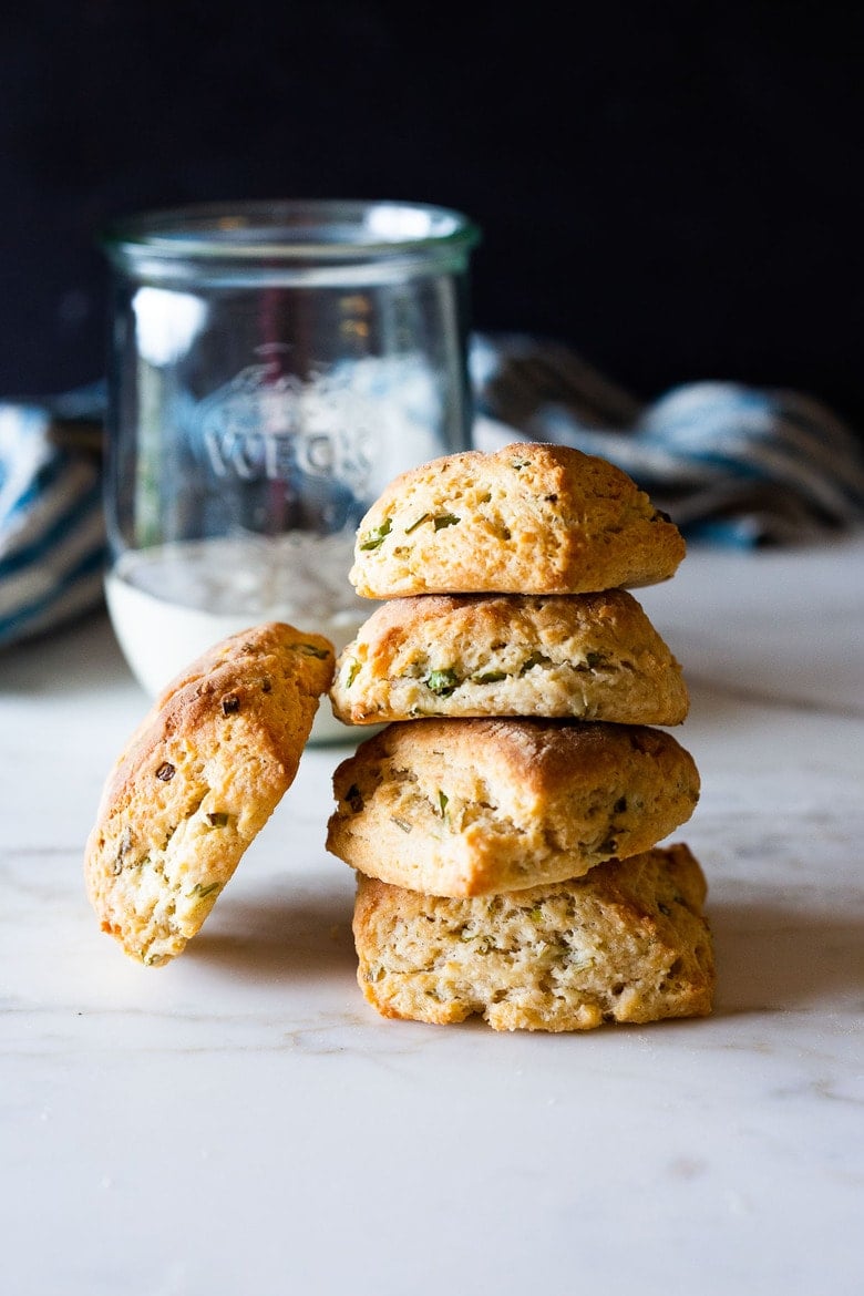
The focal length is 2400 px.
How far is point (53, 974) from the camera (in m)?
0.549
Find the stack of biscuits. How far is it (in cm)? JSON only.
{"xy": [520, 749], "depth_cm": 50.7}
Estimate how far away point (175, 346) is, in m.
0.676
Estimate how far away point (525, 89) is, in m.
0.907
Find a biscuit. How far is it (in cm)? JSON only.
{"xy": [505, 800], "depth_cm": 50.3}
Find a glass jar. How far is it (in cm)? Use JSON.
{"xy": [270, 410], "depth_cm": 67.3}
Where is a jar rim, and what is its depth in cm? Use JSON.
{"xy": [290, 233], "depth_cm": 71.3}
